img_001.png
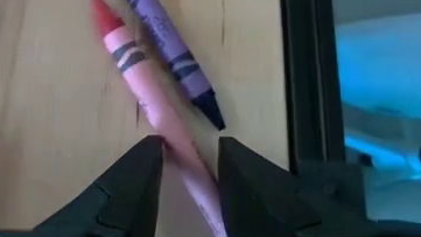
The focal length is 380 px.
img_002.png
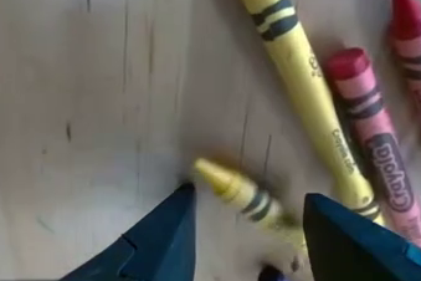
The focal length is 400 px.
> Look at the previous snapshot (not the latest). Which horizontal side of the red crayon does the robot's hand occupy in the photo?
right
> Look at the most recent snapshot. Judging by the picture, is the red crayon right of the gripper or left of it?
right
